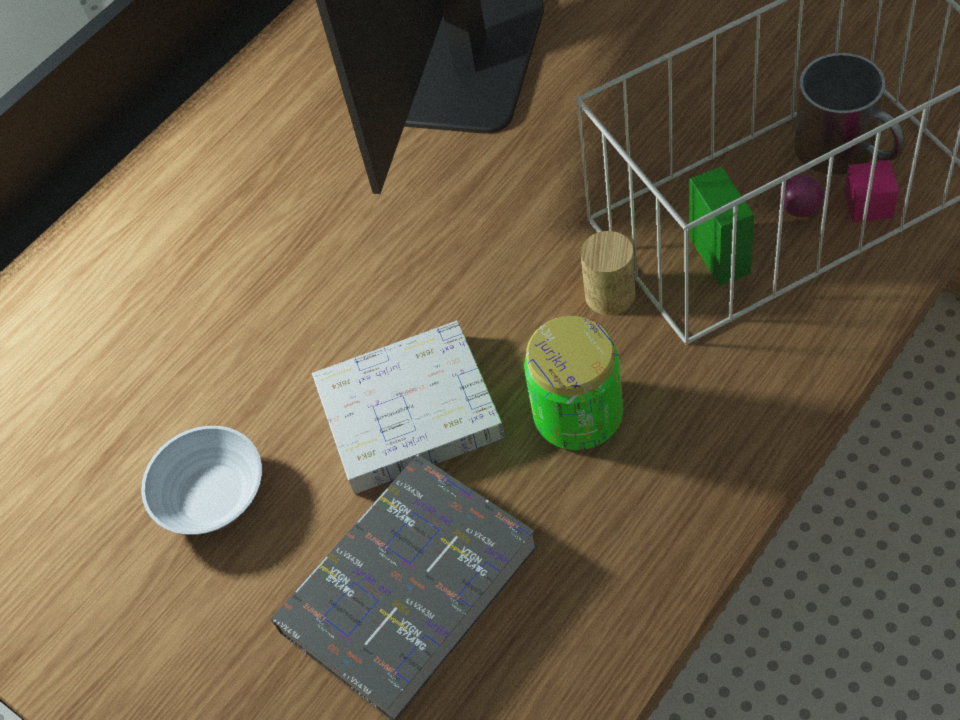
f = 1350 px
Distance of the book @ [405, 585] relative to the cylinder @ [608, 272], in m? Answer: 0.35
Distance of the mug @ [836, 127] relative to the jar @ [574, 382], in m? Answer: 0.40
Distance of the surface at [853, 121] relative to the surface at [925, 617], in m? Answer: 1.02
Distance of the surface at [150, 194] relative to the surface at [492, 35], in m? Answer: 0.43
